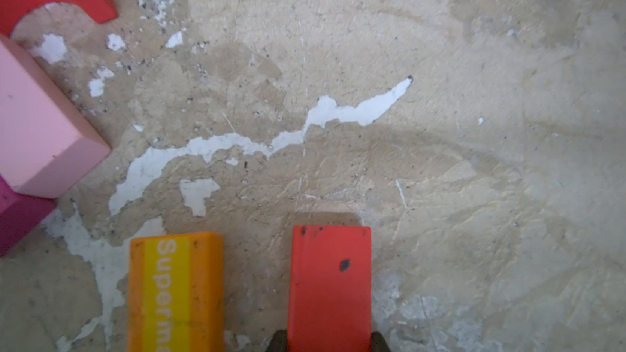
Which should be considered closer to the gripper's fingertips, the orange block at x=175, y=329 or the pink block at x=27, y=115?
orange block
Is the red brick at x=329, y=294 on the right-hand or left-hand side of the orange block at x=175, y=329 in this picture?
right
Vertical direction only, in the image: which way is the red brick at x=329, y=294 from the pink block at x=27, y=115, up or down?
down
